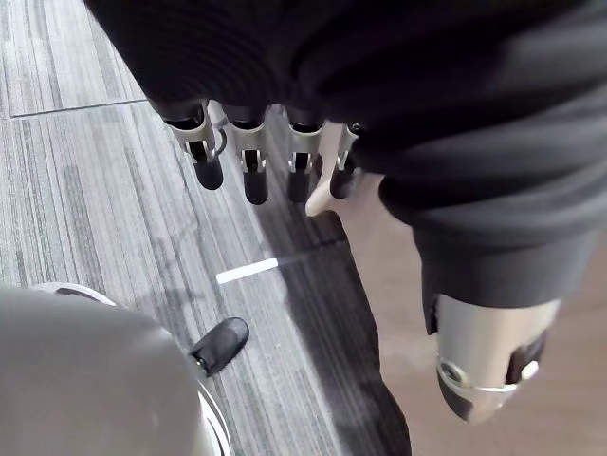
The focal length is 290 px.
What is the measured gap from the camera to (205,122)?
0.415 feet

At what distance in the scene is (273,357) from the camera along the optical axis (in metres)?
0.578

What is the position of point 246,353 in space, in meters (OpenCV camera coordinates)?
(-0.129, 0.232, 0.567)

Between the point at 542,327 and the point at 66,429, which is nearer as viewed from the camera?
the point at 542,327

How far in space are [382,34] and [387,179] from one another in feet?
0.101

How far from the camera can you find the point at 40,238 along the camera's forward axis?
544 mm

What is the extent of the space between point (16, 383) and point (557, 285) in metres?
0.202

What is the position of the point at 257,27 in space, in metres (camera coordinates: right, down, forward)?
(-0.010, -0.039, 0.054)

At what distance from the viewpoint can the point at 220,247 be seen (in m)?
0.625

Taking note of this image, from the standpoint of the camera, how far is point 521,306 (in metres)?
0.065

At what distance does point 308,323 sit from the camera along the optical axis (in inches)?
24.31

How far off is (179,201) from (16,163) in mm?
319

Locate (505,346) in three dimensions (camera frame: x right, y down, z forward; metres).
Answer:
(0.049, 0.027, 0.072)

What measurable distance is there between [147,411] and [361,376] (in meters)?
0.516

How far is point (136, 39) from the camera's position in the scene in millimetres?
66

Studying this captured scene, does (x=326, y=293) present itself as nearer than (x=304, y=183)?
No

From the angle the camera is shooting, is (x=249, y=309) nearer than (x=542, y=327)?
No

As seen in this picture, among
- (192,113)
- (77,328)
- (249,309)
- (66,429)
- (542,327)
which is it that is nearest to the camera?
(542,327)

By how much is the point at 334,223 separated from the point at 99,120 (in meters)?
0.588

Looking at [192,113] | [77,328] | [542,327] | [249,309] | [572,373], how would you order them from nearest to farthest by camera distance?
[542,327] < [192,113] < [77,328] < [572,373] < [249,309]

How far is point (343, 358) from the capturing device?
612mm

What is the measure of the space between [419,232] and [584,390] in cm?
27.6

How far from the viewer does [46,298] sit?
0.587ft
